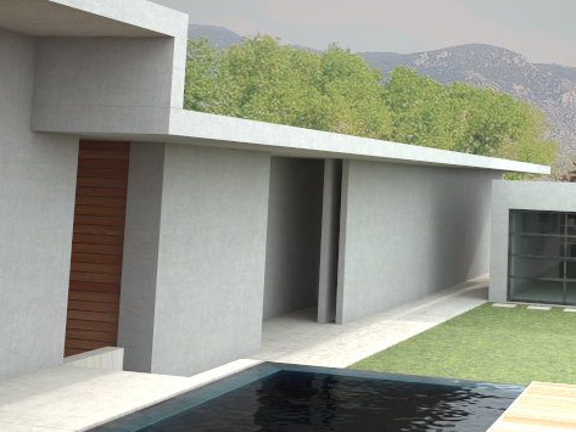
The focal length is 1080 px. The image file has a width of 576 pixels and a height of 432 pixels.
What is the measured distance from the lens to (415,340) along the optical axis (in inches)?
723

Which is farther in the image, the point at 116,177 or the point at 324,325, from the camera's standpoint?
the point at 324,325

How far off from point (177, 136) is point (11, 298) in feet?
7.09

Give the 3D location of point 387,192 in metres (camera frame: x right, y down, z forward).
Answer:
(2.05, -0.47, 22.24)

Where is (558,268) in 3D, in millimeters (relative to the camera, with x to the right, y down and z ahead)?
(6146, 1211, 24461)

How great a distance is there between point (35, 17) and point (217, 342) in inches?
267

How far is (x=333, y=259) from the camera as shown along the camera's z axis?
2034cm

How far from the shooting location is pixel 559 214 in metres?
24.4

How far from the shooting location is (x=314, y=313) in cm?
2151

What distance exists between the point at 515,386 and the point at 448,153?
33.3 ft

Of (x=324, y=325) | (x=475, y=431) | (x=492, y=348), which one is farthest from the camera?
(x=324, y=325)

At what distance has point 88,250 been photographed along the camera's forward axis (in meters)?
14.0

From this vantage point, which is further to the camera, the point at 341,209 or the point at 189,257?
the point at 341,209

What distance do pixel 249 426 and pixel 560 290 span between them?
54.8 feet

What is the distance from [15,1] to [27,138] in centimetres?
248

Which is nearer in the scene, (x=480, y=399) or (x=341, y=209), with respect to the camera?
(x=480, y=399)

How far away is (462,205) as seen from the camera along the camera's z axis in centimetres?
2881

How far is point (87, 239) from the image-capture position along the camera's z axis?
14003mm

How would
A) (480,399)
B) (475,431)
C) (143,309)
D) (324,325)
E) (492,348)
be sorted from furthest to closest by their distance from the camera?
1. (324,325)
2. (492,348)
3. (143,309)
4. (480,399)
5. (475,431)

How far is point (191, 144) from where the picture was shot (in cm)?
1371

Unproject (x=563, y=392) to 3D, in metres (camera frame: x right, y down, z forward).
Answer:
(2.38, 1.52, 9.44)

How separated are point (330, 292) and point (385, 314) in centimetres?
182

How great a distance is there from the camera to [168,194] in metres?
13.5
